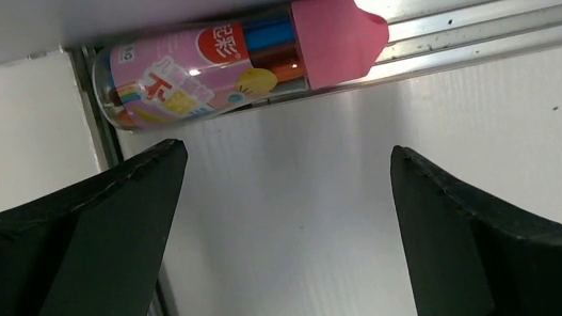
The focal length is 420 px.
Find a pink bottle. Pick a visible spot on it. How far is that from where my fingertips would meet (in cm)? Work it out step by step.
Where the fingertips would meet: pixel (284, 153), depth ≈ 14.9 cm
Pink bottle: pixel (315, 43), depth ≈ 17.9 cm
Forward = object depth − fingertip depth = 17.9 − 14.9 = 3.0 cm
Right of the fingertips ≈ 1.2 cm
Down from the fingertips ≈ -4.4 cm
Straight-line distance = √(forward² + right² + down²) = √(3.0² + 1.2² + (-4.4)²) = 5.5 cm
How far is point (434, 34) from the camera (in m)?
0.208
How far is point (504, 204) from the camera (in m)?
0.091
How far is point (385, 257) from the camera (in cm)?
21.6
